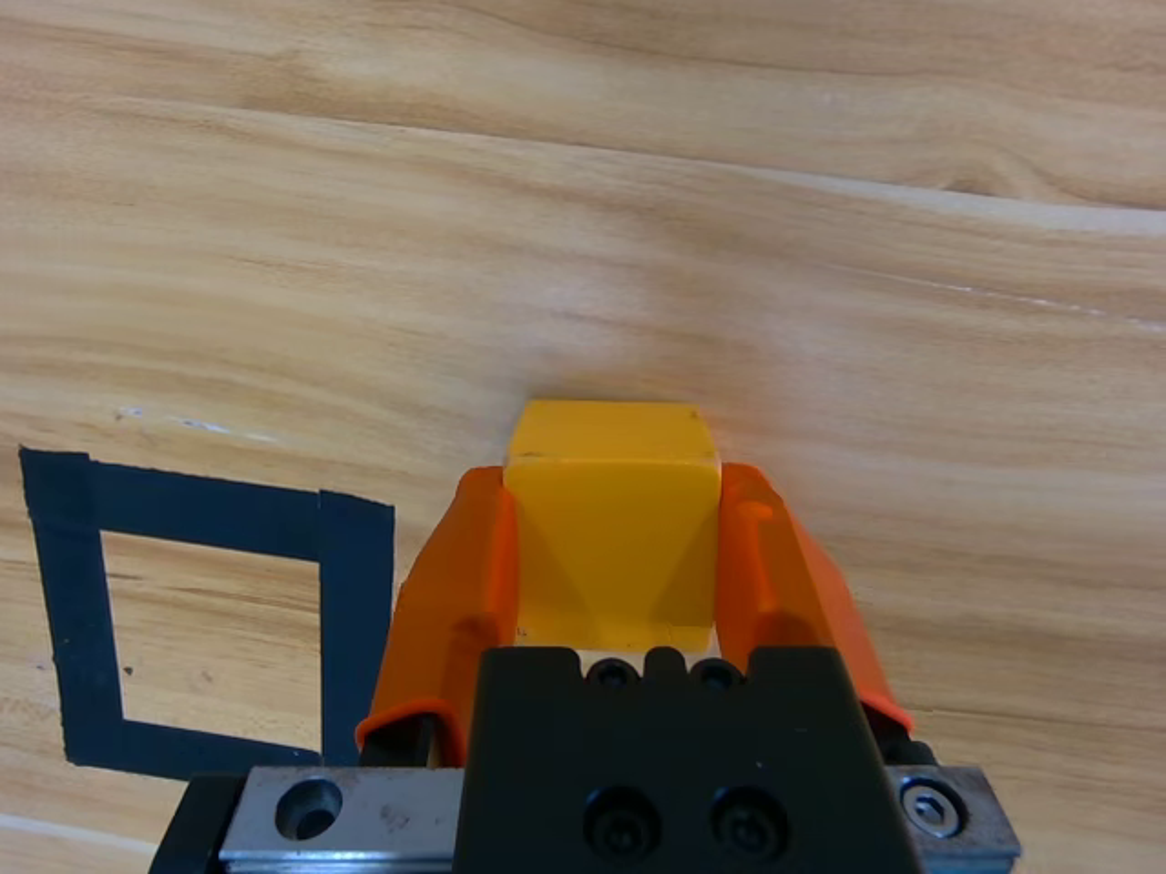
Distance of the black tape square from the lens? Maybe 18.9 cm.
